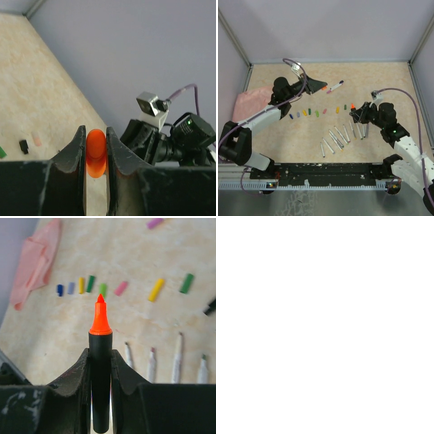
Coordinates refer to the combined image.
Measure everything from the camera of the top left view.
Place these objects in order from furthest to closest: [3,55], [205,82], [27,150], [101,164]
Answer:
[205,82]
[3,55]
[27,150]
[101,164]

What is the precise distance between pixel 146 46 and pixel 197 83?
24.4 cm

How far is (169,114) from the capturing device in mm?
771

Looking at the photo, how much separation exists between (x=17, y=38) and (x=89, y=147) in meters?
0.607

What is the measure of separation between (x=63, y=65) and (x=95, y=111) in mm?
248

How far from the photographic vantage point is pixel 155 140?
1.098 feet

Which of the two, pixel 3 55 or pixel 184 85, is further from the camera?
pixel 184 85

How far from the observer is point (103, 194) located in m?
0.542

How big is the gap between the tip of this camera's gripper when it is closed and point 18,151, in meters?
0.313

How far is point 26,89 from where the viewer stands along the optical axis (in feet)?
1.631

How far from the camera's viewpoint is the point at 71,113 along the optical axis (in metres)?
0.621

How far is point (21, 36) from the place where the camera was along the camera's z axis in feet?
1.977

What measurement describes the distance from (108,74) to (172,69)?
0.258 metres

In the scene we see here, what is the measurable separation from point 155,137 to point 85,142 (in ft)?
0.816

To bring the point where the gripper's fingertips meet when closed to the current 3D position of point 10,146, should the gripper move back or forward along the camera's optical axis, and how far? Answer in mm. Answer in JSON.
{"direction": "forward", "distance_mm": 223}

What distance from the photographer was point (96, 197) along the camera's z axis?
512 millimetres

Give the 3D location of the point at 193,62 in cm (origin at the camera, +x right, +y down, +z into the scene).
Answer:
(31.7, -17.1, 67.4)

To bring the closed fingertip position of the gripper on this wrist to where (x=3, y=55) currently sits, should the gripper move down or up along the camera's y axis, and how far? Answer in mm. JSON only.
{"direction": "up", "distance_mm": 169}

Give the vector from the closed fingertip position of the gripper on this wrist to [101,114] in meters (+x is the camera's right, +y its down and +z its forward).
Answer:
(-0.023, 0.011, 0.666)

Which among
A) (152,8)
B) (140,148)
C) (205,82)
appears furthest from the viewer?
(205,82)

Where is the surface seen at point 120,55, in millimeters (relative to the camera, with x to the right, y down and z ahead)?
(51, -214, 723)

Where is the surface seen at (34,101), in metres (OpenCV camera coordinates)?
(-0.215, -0.019, 0.497)

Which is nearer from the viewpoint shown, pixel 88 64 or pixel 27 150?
pixel 27 150

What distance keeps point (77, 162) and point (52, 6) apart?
80.1cm

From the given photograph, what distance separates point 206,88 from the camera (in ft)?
2.293

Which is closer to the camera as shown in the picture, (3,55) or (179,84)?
(3,55)

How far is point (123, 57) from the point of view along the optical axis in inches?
28.48
